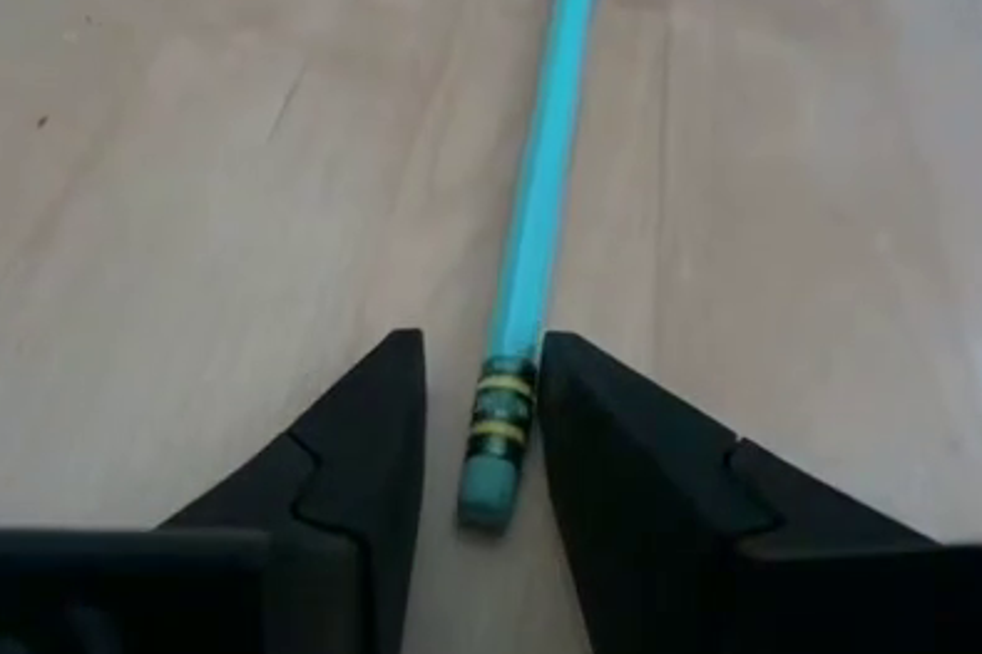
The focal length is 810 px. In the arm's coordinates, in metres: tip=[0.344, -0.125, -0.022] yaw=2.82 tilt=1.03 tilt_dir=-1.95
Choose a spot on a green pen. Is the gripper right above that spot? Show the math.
Green pen: pixel (543, 185)
Going straight down, the gripper lands at: (459, 372)
Gap right in the picture ≈ 0.009 m
Gap up in the picture ≈ 0.020 m
Picture right, in the arm's axes = (cos(yaw), sin(yaw)) = (cos(2.82), sin(2.82)) = (-0.949, 0.316)
Picture up, in the arm's axes = (-sin(yaw), cos(yaw)) = (-0.316, -0.949)
Move = gap right × picture right + gap up × picture up = 0.009 × (-0.949, 0.316) + 0.020 × (-0.316, -0.949) = (-0.015, -0.016) m
Target = tip + move = (0.344, -0.125) + (-0.015, -0.016) = (0.329, -0.141) m
Distance to move = √((-0.015)² + (-0.016)²) = 0.022 m
Lined up (within 0.02 m)? 0.022 ≥ 0.02, so no
